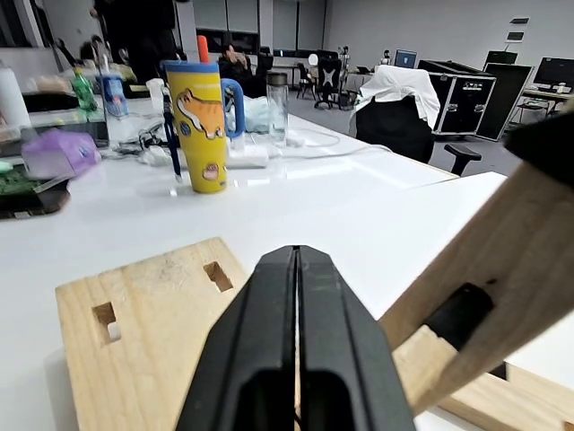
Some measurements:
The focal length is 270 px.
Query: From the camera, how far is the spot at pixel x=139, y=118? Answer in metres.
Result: Its depth is about 1.022 m.
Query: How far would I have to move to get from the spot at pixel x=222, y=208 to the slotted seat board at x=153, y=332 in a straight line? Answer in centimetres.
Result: 30.5 cm
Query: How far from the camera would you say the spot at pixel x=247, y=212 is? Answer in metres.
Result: The depth is 0.454 m.
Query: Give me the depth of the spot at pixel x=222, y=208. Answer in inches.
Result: 18.1 in.
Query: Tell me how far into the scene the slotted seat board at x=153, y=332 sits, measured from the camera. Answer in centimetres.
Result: The camera is 17.6 cm from the slotted seat board at x=153, y=332.
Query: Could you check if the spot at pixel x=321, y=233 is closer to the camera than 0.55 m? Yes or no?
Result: yes
